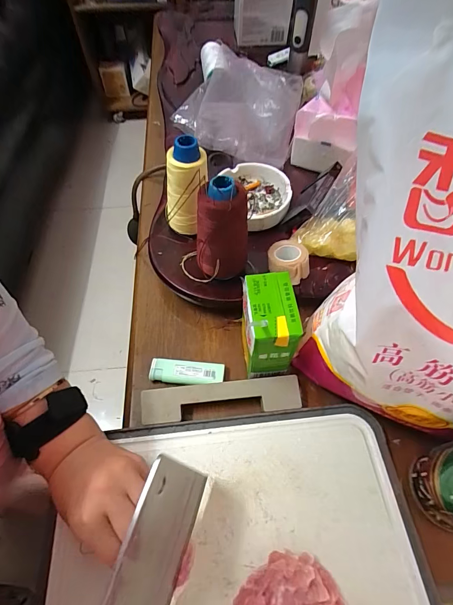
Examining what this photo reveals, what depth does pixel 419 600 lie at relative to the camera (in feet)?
0.84

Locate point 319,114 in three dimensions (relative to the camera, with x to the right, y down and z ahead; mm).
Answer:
(114, -232, 420)

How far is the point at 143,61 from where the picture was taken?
3.820 feet

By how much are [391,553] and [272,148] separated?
0.49 metres

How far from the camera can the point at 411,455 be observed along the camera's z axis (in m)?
0.33

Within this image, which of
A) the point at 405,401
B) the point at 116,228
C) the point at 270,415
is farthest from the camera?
the point at 116,228

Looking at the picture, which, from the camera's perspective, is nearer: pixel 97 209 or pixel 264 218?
pixel 264 218

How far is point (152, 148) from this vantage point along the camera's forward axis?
660mm

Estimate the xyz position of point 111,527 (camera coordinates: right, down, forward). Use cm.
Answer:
(-7.8, 15.2, 23.0)

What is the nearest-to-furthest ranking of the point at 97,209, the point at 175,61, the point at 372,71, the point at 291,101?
the point at 372,71 < the point at 291,101 < the point at 175,61 < the point at 97,209

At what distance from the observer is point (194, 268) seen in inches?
15.71

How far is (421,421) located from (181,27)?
2.467 ft

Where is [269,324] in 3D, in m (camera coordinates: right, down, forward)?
(0.036, 0.018, 0.283)

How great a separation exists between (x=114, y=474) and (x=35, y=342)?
0.13 metres

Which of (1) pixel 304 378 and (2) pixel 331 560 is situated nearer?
(2) pixel 331 560

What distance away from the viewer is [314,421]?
328 millimetres

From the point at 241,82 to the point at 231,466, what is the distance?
514 mm

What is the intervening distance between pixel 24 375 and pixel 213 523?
19.6cm

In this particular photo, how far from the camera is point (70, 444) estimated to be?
0.28 m

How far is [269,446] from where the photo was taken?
316 mm

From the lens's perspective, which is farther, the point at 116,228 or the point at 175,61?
the point at 116,228

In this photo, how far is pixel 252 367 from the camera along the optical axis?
34.4 cm

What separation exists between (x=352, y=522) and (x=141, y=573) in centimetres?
17.7
